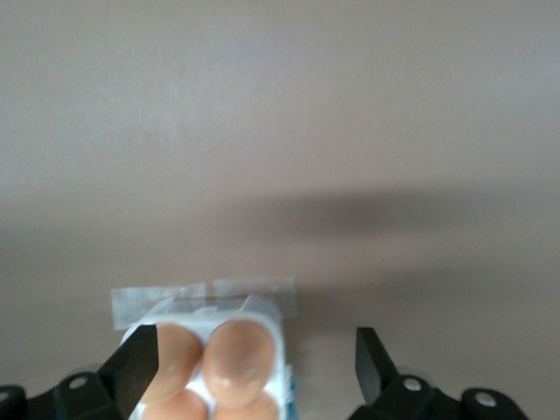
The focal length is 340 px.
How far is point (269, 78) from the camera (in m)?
0.217
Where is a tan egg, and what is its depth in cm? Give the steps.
Location: (238, 359)
Endpoints: (202, 364), (272, 364)
Span in the image = 272 - 202 = 70 px
Actual span ≈ 4.2 cm
Depth = focal length · actual span / span in the image = 340 · 4.2 / 70 = 20.4 cm
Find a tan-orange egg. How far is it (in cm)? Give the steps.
Location: (185, 406)
Endpoints: (149, 404), (205, 404)
Span in the image = 205 - 149 = 56 px
Actual span ≈ 3.4 cm
Depth = focal length · actual span / span in the image = 340 · 3.4 / 56 = 20.6 cm
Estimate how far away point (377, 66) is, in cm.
21.6
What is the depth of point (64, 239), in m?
0.235
